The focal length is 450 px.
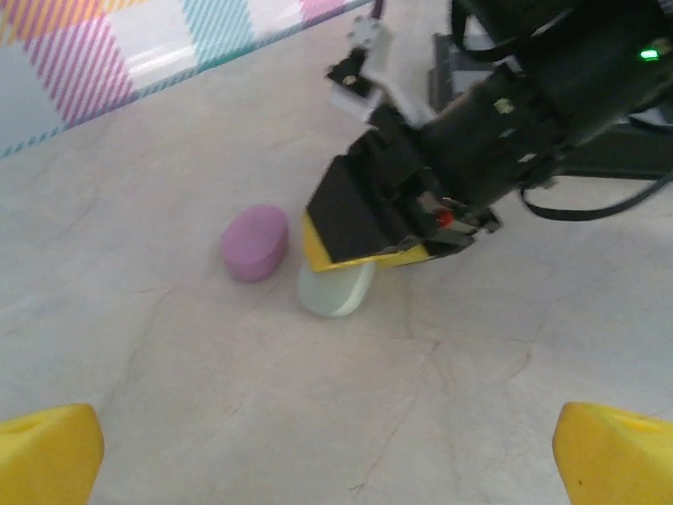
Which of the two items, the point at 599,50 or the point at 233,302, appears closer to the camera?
the point at 599,50

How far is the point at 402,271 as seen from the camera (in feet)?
1.047

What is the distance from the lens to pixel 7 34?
411 millimetres

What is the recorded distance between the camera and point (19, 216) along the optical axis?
0.371m

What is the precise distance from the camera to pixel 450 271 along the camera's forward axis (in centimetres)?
31.8

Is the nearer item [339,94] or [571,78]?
[571,78]

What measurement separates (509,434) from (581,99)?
0.558ft

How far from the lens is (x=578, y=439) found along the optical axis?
88 mm

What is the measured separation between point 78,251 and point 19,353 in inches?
3.49

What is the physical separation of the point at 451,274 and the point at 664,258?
0.496ft

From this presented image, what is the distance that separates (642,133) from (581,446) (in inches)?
13.88

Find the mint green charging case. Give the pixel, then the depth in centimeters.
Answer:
(336, 290), 28.1 centimeters

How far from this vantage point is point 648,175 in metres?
0.374

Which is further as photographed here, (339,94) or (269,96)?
(269,96)

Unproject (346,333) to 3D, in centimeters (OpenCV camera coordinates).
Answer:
(0.6, 5.1, 28.6)

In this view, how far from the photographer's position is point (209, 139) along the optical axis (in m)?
0.437

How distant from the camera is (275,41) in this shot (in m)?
0.625

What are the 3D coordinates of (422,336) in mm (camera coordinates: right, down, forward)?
(54, 53, 283)
